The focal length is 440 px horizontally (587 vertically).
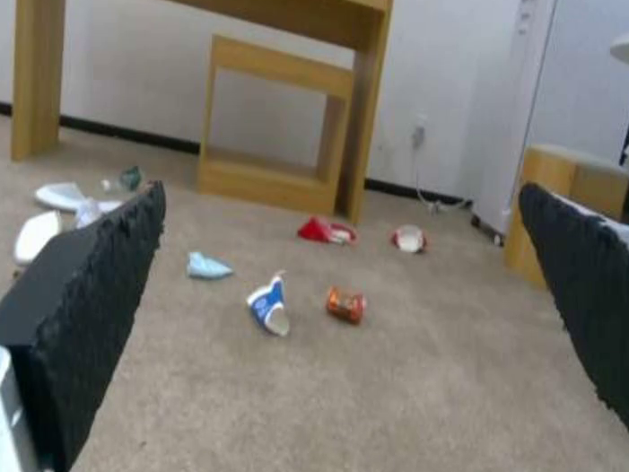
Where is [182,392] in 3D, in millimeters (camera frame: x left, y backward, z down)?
(230, -757, 203)

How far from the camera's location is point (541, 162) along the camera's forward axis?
5.596ft

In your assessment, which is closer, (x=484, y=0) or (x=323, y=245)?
(x=323, y=245)

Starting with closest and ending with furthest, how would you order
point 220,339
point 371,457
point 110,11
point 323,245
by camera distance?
point 371,457 < point 220,339 < point 323,245 < point 110,11

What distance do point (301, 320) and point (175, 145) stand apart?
142.3 centimetres

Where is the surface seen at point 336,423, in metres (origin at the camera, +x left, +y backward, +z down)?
(-0.039, -0.784, 0.251)

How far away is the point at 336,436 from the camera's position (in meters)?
0.76

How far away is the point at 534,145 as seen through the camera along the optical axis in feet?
5.79

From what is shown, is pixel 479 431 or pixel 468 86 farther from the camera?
pixel 468 86

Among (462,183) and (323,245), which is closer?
(323,245)

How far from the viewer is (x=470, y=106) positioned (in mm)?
2486

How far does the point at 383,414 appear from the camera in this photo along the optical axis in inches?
33.00

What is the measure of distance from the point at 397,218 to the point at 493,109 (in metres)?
0.93

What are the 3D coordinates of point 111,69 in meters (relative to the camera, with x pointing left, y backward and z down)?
(1.006, -2.075, -0.619)

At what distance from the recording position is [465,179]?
8.437 ft

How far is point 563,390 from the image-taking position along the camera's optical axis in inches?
42.03

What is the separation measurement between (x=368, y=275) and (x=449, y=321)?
0.27 meters

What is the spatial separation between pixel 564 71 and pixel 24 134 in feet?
7.36

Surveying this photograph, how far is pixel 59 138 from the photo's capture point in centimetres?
191.3

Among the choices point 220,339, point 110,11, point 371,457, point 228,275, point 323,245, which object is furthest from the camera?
point 110,11

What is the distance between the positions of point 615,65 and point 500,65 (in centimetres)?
63.1

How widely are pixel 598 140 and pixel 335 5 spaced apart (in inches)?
52.30

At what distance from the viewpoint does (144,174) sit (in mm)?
1743
